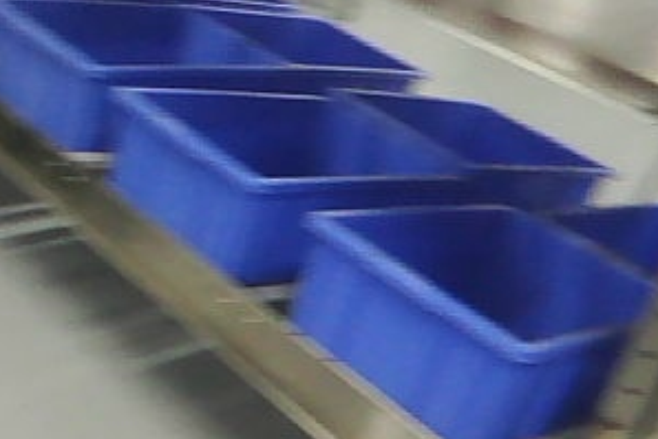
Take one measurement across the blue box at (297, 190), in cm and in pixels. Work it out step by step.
Actual size ≈ 52.0 cm
Opposite edges: (115, 183), (452, 196)
Size in pixels = √((452 − 115)² + (196 − 183)²) = 337 px
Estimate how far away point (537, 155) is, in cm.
200.6
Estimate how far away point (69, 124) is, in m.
1.761
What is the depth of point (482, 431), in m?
1.287
